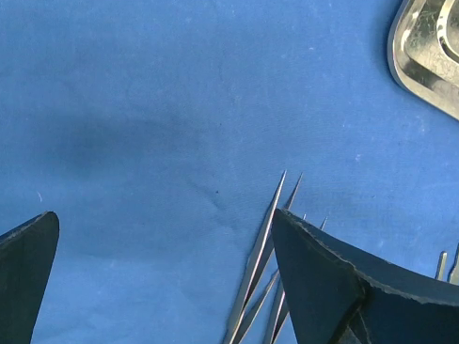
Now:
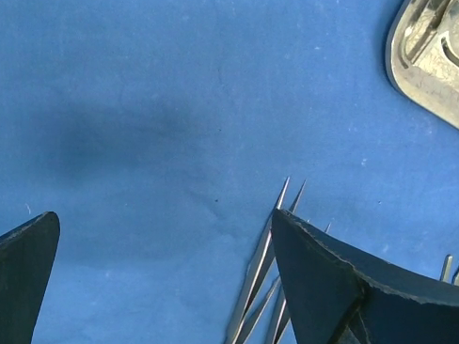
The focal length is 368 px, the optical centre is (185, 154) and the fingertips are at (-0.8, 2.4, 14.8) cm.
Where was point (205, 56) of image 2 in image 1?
[206, 55]
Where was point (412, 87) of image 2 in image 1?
[414, 82]
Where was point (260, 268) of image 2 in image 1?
[259, 260]
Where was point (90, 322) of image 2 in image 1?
[95, 311]
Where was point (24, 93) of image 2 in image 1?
[38, 87]
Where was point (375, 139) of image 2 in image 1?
[369, 136]
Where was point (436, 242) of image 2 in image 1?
[430, 237]
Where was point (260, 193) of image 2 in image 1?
[258, 185]
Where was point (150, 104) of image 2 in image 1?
[154, 99]
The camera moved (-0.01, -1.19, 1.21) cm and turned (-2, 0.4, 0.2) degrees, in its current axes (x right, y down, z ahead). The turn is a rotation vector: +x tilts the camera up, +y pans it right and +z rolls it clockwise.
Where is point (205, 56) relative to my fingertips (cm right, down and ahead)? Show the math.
In image 1: (206, 55)
Lens distortion: small
Corrected for the turn = (206, 55) rotated by (2, -0.4, -0.2) degrees = (203, 41)
Disparity in y = 41 − 56 = -15 px
Pixels from centre = 41 − 154 = -113 px
Depth = (focal length × move down − pixels from centre × move ahead) ÷ disparity = (368 × (-1.19) − (-113) × 1.21) ÷ (-15) = (-437.92 − (-136.73)) ÷ (-15) = -301.19 ÷ (-15) = 20.1 cm
Right of the camera = (x − centre x) × depth ÷ focal length = (205 − 185) × 20.1 ÷ 368 = 1.1 cm
Down from the camera = (y − centre y) × depth ÷ focal length = (56 − 154) × 20.1 ÷ 368 = -5.4 cm
Offset = (right, down, depth) − fingertips = (1.1, -5.4, 20.1) − (-0.8, 2.4, 14.8) = (1.9, -7.8, 5.3) cm
Would the fingertips close on that exact spot? no
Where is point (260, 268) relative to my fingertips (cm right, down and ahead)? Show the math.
In image 1: (259, 260)
Lens distortion: small
Corrected for the turn = (259, 260) rotated by (2, -0.4, -0.2) degrees = (256, 246)
Disparity in y = 246 − 268 = -22 px
Pixels from centre = 246 − 154 = 92 px
Depth = (focal length × move down − pixels from centre × move ahead) ÷ disparity = (368 × (-1.19) − 92 × 1.21) ÷ (-22) = (-437.92 − 111.32) ÷ (-22) = -549.24 ÷ (-22) = 25.0 cm
Right of the camera = (x − centre x) × depth ÷ focal length = (260 − 185) × 25.0 ÷ 368 = 5.1 cm
Down from the camera = (y − centre y) × depth ÷ focal length = (268 − 154) × 25.0 ÷ 368 = 7.7 cm
Offset = (right, down, depth) − fingertips = (5.1, 7.7, 25.0) − (-0.8, 2.4, 14.8) = (5.9, 5.3, 10.2) cm
Would the fingertips close on that exact spot? no
